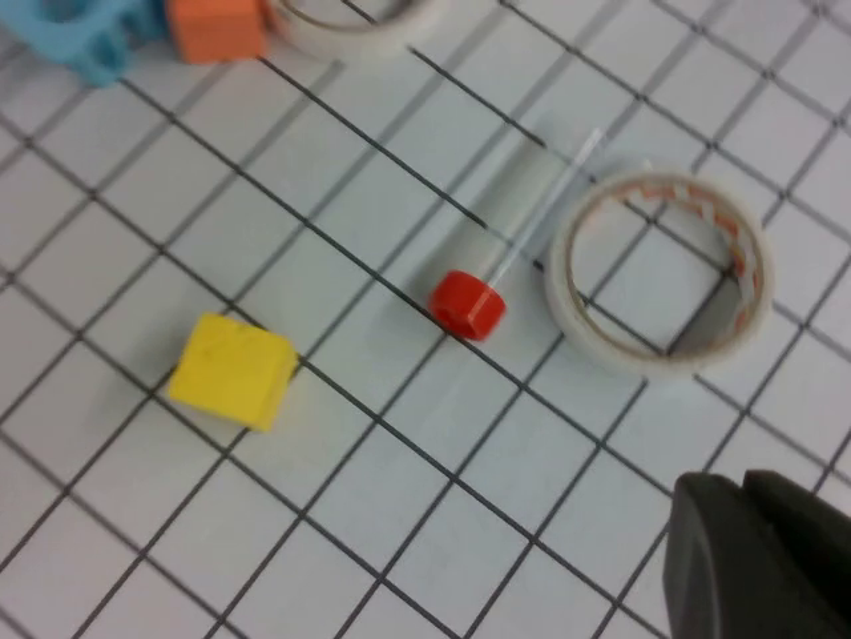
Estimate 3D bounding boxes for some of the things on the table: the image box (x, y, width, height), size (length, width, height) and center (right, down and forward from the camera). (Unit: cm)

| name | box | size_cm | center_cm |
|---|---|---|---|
| white tube with red cap | [429, 130, 175, 211] | [11.7, 3.5, 2.6] | [3.7, -4.5, 35.1] |
| white tape roll | [545, 172, 229, 206] | [9.4, 8.9, 2.1] | [9.7, -1.8, 34.7] |

